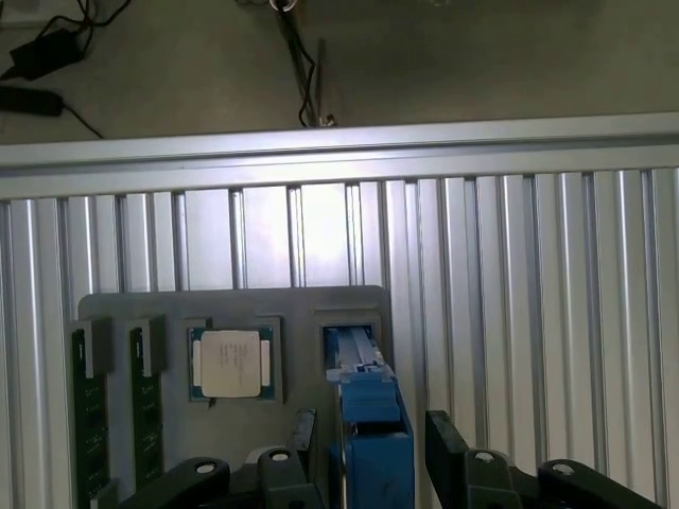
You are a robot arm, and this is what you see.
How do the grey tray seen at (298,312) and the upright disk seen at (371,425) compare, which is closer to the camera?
the upright disk
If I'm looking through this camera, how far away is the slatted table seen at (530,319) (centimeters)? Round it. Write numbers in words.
twenty-eight centimetres
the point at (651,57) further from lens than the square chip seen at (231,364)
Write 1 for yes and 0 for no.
1
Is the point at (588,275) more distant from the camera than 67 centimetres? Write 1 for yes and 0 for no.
0
